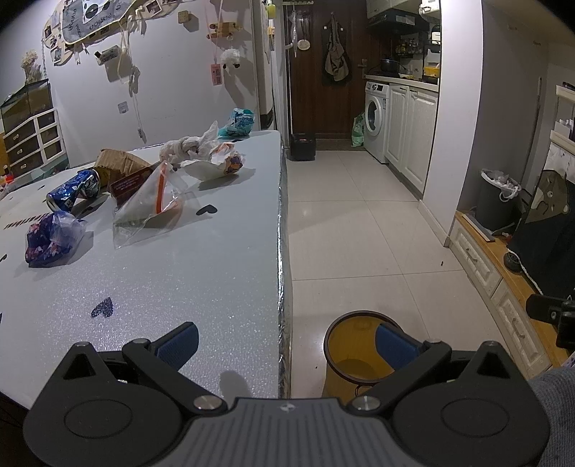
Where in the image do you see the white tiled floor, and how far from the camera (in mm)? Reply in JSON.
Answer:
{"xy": [359, 234], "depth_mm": 1590}

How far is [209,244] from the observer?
269 millimetres

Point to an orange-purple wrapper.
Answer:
(205, 158)

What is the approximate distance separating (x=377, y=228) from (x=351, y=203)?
1.128 feet

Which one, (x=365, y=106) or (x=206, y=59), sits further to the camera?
(x=365, y=106)

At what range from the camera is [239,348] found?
173mm

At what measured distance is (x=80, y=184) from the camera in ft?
1.16

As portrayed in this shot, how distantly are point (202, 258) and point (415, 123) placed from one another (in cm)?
205.1

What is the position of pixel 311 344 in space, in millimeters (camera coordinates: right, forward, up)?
(98, 1030, -324)

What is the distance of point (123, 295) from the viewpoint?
0.708ft

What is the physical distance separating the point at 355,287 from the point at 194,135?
106.5 centimetres

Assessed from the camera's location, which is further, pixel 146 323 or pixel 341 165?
pixel 341 165

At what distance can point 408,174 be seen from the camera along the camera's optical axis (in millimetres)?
1963

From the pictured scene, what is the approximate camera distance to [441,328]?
1.03 m

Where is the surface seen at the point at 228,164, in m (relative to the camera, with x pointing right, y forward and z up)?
(-0.089, 0.381, 0.148)

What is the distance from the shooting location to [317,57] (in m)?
2.43

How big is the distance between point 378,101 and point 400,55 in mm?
930

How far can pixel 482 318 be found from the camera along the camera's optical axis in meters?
1.04

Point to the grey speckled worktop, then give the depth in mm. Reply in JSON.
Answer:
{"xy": [187, 273], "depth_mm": 235}

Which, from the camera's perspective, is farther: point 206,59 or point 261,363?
point 206,59
